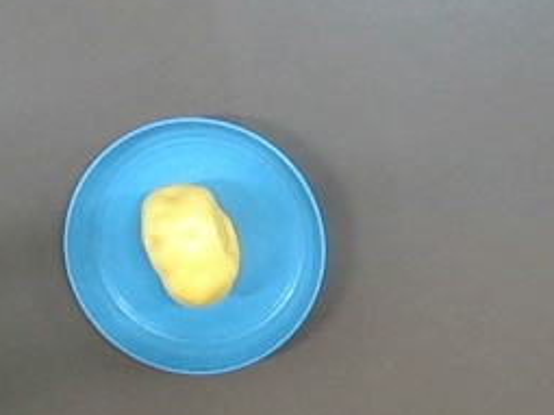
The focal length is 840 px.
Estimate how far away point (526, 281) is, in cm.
64.9
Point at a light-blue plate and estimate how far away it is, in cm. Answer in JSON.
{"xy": [253, 181], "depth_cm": 63.2}
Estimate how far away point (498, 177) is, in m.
0.637
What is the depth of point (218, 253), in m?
0.594
